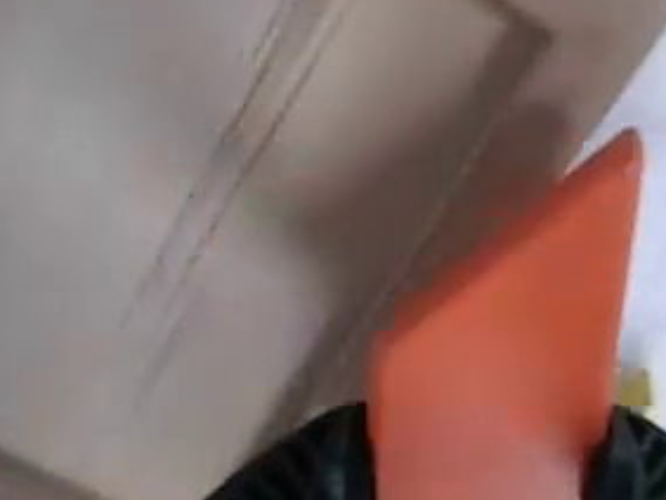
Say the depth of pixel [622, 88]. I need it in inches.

Maybe 4.6 in.

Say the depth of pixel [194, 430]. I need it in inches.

Maybe 6.2 in.

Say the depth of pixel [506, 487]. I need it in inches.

Maybe 4.7 in.

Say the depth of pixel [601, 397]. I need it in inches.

Maybe 4.6 in.

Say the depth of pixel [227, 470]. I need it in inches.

Maybe 6.3 in.

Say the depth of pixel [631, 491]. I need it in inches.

Maybe 4.2 in.

